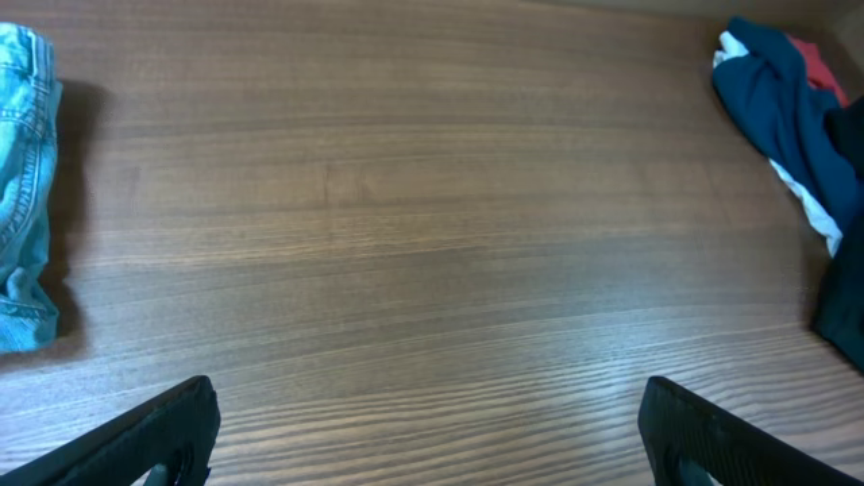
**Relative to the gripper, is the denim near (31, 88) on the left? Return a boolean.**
True

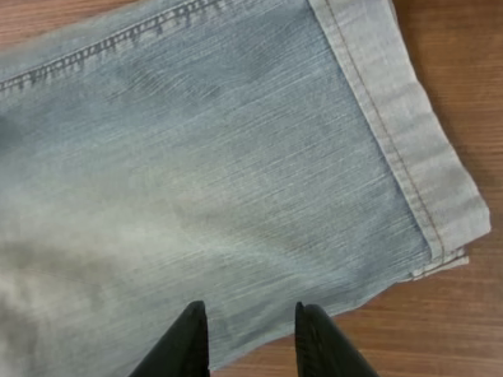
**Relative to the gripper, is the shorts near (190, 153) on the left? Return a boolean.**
True

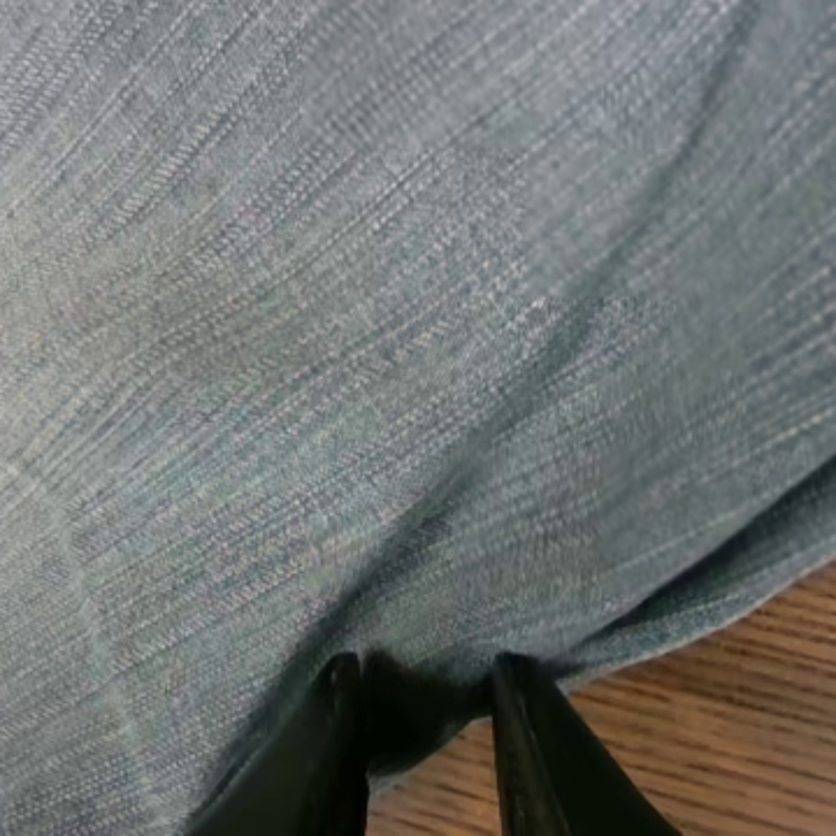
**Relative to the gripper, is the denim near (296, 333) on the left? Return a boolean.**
True

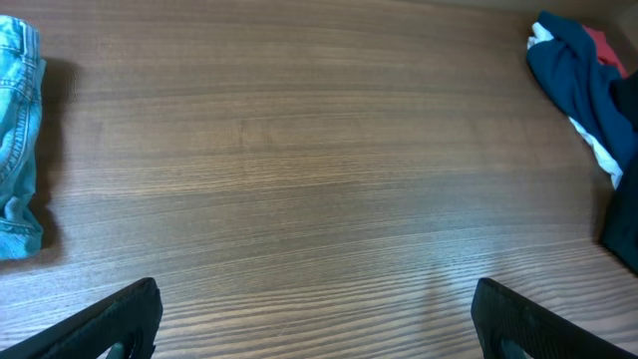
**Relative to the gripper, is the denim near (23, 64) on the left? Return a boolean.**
True

